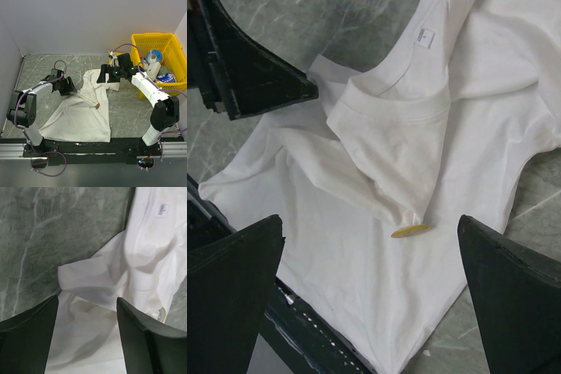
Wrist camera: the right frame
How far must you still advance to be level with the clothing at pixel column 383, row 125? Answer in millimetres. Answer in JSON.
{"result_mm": 153}
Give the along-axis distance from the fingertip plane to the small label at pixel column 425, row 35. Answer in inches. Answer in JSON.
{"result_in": 7.6}
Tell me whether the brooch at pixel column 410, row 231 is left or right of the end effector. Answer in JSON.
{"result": "right"}
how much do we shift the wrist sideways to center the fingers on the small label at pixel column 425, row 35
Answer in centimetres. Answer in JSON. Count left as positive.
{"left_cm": -4.3}
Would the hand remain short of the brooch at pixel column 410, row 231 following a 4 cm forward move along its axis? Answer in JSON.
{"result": true}
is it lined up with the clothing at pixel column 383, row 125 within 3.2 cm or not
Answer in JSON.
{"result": false}
